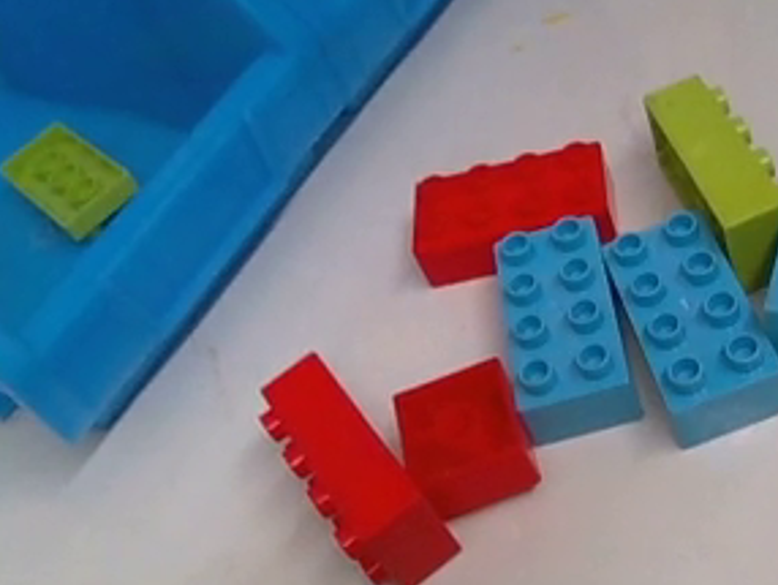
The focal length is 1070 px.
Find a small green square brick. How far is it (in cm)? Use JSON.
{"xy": [61, 172], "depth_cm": 42.3}
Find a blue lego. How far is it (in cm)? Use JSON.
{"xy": [575, 385], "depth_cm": 28.8}
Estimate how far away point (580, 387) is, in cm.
28.7
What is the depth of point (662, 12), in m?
0.411
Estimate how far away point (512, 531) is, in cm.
28.5
